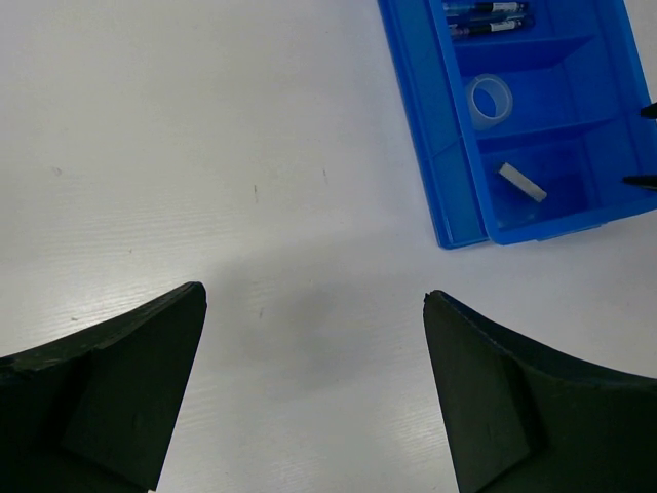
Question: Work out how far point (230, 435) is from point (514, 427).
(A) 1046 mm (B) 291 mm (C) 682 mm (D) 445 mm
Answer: (B)

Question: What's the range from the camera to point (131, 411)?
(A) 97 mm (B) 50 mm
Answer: (A)

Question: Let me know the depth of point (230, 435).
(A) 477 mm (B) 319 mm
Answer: (B)

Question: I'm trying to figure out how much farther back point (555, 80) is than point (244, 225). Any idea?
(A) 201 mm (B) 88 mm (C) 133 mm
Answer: (B)

